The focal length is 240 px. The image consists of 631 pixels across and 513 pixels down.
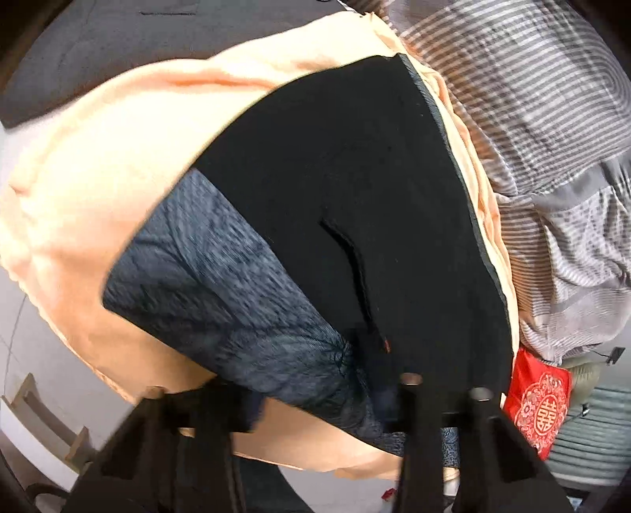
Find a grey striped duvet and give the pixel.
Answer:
(532, 118)

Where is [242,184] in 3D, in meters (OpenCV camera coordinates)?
(-0.033, -0.037, 0.099)

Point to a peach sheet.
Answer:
[118, 150]

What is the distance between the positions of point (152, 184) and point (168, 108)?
45mm

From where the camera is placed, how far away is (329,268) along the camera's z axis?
0.126m

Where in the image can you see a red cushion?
(540, 410)

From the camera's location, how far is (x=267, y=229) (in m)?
0.107

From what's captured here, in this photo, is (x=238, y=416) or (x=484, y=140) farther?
(x=484, y=140)

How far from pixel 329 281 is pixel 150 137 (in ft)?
0.397

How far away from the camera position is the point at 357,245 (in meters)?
0.137

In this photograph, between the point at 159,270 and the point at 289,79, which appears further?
the point at 289,79

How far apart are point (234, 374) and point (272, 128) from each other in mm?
111

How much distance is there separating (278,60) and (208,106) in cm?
5.9

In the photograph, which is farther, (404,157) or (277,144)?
(404,157)

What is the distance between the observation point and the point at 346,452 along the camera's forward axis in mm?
191

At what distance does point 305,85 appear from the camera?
11.6 cm

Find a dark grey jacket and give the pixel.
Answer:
(99,43)

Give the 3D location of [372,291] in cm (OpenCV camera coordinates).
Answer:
(3.4, 1.5, 14.7)

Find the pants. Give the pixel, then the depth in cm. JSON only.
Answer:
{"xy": [355, 190], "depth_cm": 13.8}

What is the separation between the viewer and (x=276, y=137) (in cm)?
10.7

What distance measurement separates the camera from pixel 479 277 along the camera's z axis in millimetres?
315

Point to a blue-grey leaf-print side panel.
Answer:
(221, 288)

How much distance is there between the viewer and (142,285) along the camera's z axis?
6.6 cm
